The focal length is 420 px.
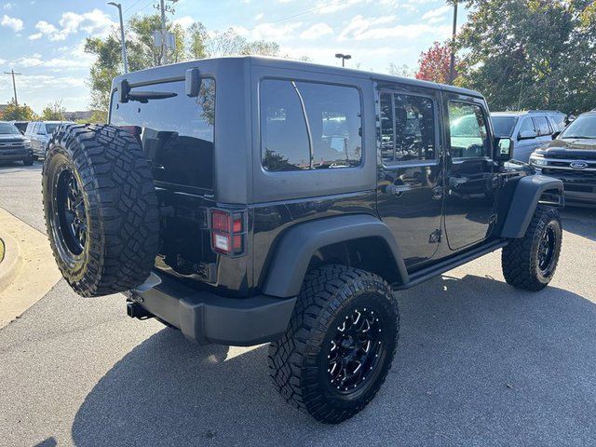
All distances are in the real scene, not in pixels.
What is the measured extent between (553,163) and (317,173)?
709 centimetres

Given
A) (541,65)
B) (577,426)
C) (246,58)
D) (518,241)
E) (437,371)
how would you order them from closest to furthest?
(246,58)
(577,426)
(437,371)
(518,241)
(541,65)

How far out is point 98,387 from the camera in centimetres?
276

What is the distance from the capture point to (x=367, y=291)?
7.91 feet

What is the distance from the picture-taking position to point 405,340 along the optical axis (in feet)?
11.2

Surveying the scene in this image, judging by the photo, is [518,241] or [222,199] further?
[518,241]

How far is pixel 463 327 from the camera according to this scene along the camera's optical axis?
3.65 m

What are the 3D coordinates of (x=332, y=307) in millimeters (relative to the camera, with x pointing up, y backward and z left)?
(-453, -2266, -188)

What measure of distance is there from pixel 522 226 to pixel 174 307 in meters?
3.32

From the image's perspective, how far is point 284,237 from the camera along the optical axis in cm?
219

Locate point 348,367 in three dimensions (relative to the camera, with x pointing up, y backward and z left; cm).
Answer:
(-88, -257, -31)

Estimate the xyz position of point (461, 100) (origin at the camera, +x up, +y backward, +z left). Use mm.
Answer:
(1032, -3523, -1367)

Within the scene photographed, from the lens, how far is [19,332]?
3447mm

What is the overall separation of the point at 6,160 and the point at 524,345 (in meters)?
17.6

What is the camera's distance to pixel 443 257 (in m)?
3.58

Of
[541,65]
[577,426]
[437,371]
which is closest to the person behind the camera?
[577,426]

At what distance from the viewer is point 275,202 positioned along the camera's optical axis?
215cm

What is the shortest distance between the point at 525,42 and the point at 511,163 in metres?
13.9

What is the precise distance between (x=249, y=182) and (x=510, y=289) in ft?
11.9

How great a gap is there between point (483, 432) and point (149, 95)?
276cm

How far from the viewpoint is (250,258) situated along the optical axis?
2.10 m

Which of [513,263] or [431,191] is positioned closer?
[431,191]
